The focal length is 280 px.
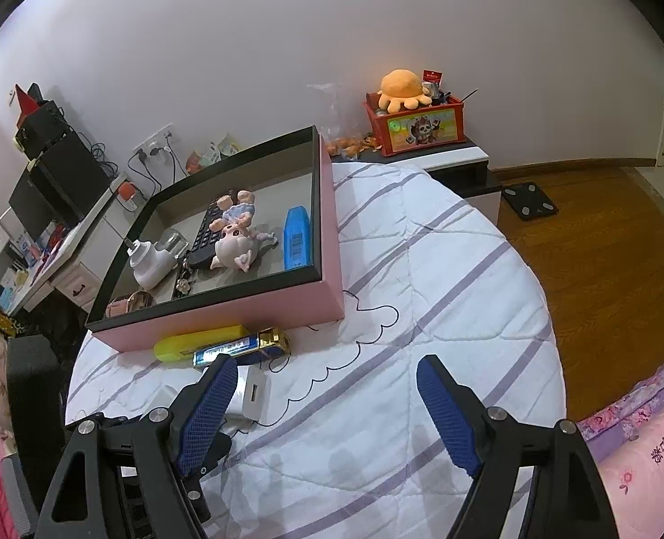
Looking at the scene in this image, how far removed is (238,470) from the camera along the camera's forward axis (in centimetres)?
14.3

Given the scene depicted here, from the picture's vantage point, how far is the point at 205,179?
353 millimetres

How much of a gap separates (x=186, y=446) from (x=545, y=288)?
1.16 m

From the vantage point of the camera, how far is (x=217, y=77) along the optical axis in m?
0.82

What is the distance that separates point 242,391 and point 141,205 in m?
1.21

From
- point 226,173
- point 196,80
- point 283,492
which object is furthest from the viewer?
point 196,80

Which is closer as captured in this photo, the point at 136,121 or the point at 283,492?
the point at 283,492

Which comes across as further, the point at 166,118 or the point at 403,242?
the point at 166,118

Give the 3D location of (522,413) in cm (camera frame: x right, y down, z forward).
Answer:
(11.1, 8.1, 11.7)

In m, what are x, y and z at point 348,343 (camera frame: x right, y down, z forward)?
(0.011, 0.050, 0.185)

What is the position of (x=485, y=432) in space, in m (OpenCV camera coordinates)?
(0.046, 0.048, 0.063)

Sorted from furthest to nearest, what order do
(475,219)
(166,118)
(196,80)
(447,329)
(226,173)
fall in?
(166,118)
(196,80)
(226,173)
(475,219)
(447,329)

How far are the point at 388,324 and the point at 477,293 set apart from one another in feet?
0.22

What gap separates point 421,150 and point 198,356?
96.0 cm

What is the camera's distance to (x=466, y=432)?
6.6cm

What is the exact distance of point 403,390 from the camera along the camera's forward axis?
153mm

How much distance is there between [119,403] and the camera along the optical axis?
0.20 meters

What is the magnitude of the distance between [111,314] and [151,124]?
110.4 cm

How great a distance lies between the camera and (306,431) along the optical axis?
15.2cm

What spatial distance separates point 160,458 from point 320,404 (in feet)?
0.41

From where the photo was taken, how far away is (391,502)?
0.11m

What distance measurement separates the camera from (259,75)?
0.84 metres

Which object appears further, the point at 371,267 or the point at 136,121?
the point at 136,121
